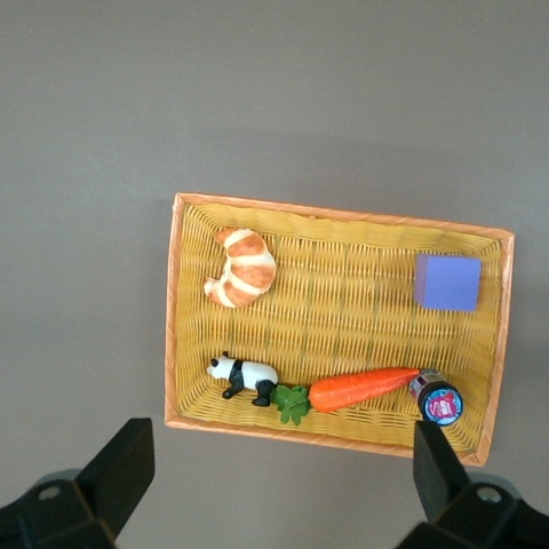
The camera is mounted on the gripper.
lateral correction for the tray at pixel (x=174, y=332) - Left.
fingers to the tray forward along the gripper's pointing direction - 36.4 cm.
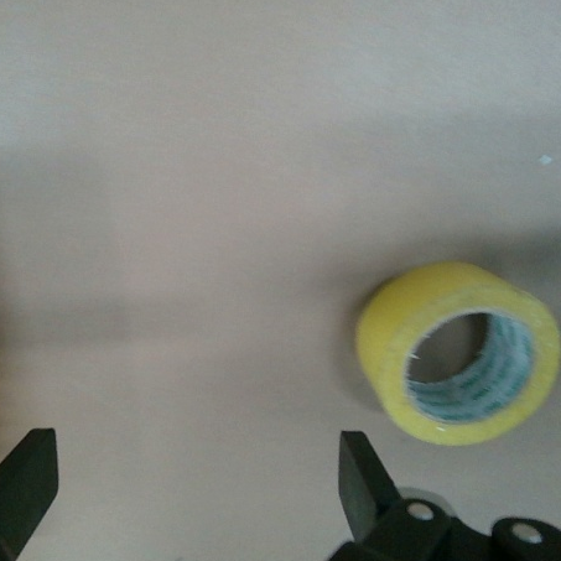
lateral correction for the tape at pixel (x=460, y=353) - Right.
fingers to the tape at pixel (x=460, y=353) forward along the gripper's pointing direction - 16.7 cm.
